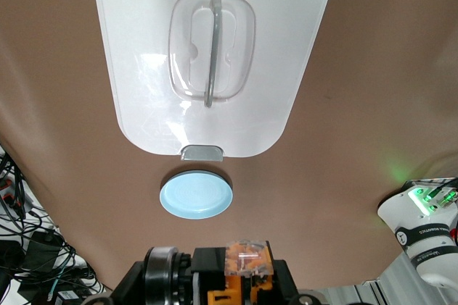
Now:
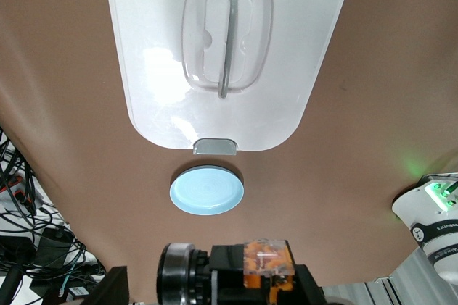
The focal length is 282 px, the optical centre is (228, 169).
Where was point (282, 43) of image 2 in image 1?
[265, 56]
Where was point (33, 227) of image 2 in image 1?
[21, 231]
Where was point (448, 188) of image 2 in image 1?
[430, 193]
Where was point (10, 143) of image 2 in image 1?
[0, 147]
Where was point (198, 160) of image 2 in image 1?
[187, 165]
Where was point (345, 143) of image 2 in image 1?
[330, 149]
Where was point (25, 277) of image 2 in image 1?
[12, 281]
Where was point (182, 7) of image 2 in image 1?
[169, 21]
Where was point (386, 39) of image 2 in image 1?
[368, 51]
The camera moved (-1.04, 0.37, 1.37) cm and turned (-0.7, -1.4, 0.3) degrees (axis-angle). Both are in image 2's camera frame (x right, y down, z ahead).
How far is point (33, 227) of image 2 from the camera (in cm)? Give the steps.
Match in image 1: (21, 231)
Lens distortion: small
With the camera's turn undone = (21, 231) rotated by (0.7, 1.4, -0.3) degrees = (32, 227)
Parallax in x = 32 - 33 = -1 px, too small to triangulate
Depth by eye ≈ 78.9 cm
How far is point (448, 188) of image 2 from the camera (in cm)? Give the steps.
Match in image 1: (430, 193)
Lens distortion: small
With the camera's turn undone = (430, 193) rotated by (0.7, 1.4, -0.3) degrees = (441, 189)
Parallax in x = 441 - 448 = -7 px, too small to triangulate
Depth by eye ≈ 74.0 cm
